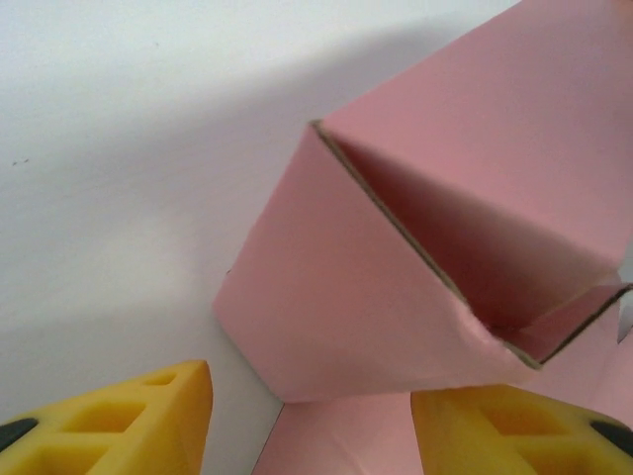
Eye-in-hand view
The surface at [157, 398] appears at a camera distance of 7.2 cm.
For the surface at [305, 387] versus the surface at [322, 291], the deeper object is the surface at [305, 387].
The z-distance from the camera to the surface at [142, 271] is 13.8 cm.
From the surface at [172, 215] to the surface at [157, 398] it is 9.1 cm.
Measured from the camera, the surface at [18, 310] is 12.1 cm away.
Seen from the camera, the surface at [43, 142] lies at a depth of 14.4 cm.
